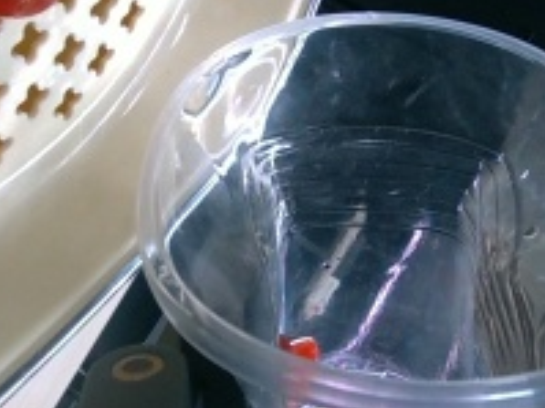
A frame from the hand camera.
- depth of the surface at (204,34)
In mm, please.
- roughly 139 mm
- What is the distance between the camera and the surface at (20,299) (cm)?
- roughly 11.0 cm
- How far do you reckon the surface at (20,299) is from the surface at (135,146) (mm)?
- roughly 41 mm
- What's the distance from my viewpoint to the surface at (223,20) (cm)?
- roughly 13.9 cm
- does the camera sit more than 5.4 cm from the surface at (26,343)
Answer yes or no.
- yes
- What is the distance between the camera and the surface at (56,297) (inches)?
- roughly 4.4 in
